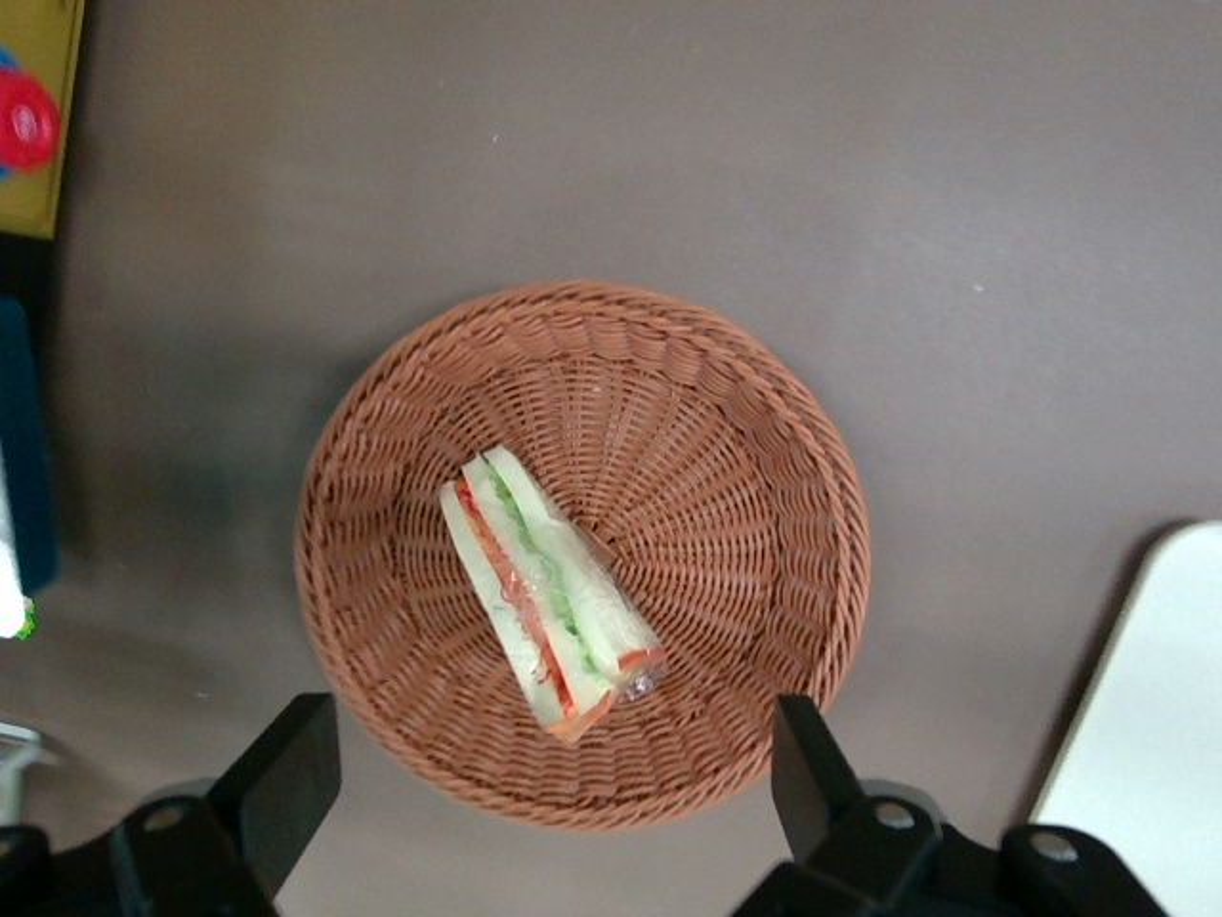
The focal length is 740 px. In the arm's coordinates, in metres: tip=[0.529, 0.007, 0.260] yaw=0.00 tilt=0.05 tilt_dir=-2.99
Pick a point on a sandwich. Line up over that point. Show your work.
Sandwich: at (550, 593)
Spot straight below the gripper: (615, 487)
Offset right in the image ≈ -0.026 m
Offset up in the image ≈ -0.034 m
Image right, in the arm's axes = (cos(yaw), sin(yaw)) = (cos(0.00), sin(0.00)) = (1.000, 0.000)
Image up, in the arm's axes = (-sin(yaw), cos(yaw)) = (0.000, 1.000)
Move = offset right × image right + offset up × image up = -0.026 × (1.000, 0.000) + (-0.034) × (0.000, 1.000) = (-0.026, -0.034) m
Target = tip + move = (0.529, 0.007) + (-0.026, -0.034) = (0.503, -0.027) m
Distance to move = √((-0.026)² + (-0.034)²) = 0.043 m
Lined up to begin with (within 0.02 m)? 0.043 ≥ 0.02, so no
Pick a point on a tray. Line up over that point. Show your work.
Tray: at (1156, 726)
Spot straight below the gripper: (615, 487)
Offset right in the image ≈ 0.316 m
Offset up in the image ≈ -0.150 m
Image right, in the arm's axes = (cos(yaw), sin(yaw)) = (cos(0.00), sin(0.00)) = (1.000, 0.000)
Image up, in the arm's axes = (-sin(yaw), cos(yaw)) = (0.000, 1.000)
Move = offset right × image right + offset up × image up = 0.316 × (1.000, 0.000) + (-0.150) × (0.000, 1.000) = (0.316, -0.150) m
Target = tip + move = (0.529, 0.007) + (0.316, -0.150) = (0.845, -0.143) m
Distance to move = √(0.316² + (-0.150)²) = 0.350 m
Lined up to begin with (within 0.02 m)? 0.350 ≥ 0.02, so no
